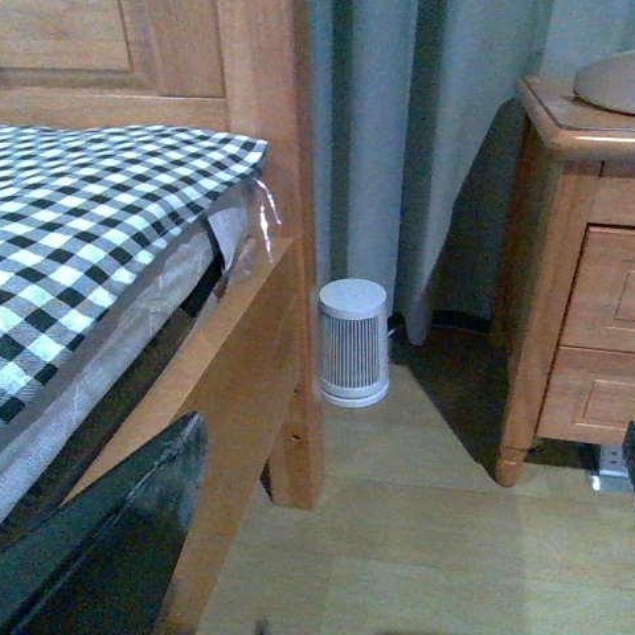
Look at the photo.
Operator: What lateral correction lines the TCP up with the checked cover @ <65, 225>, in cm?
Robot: 15.7 cm to the left, roughly.
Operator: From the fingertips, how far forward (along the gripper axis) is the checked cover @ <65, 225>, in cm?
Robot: Close to 17.0 cm.
